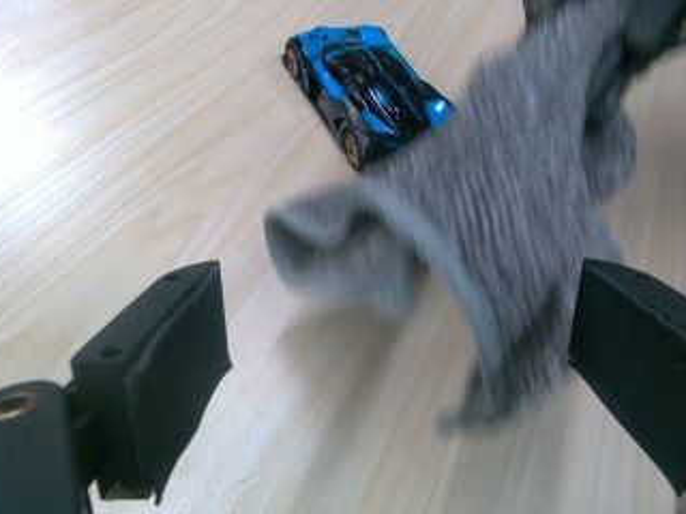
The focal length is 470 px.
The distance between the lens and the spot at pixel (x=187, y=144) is 10.5 inches.
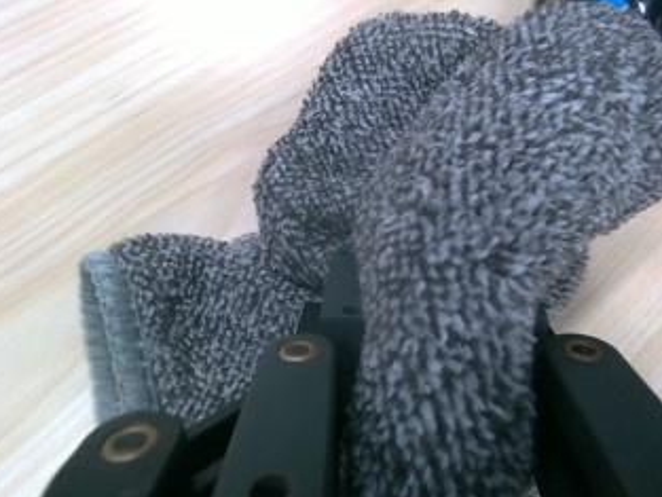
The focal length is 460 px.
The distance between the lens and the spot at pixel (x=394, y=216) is 2.7 inches.
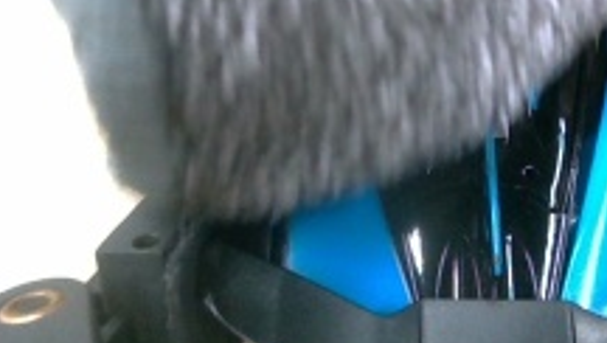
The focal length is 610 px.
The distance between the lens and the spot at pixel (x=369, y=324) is 2.5 inches.
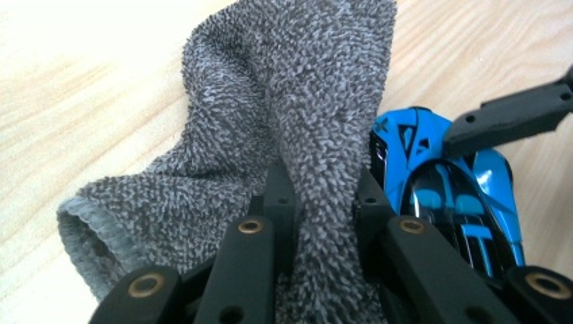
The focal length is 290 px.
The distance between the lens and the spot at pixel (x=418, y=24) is 7.2 inches.
